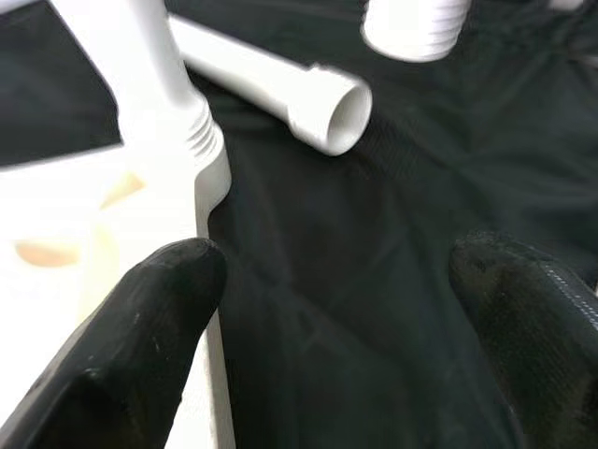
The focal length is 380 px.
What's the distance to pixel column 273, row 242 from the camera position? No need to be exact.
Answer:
Roughly 23 cm.
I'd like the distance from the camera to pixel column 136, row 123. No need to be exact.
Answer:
Somewhere near 19 cm.
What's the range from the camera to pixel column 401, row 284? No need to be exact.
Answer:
I'd say 21 cm.
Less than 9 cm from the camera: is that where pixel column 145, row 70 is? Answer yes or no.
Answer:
No
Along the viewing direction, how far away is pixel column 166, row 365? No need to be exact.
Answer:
It's 7 cm away.
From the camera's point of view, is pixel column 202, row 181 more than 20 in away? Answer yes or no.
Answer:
No
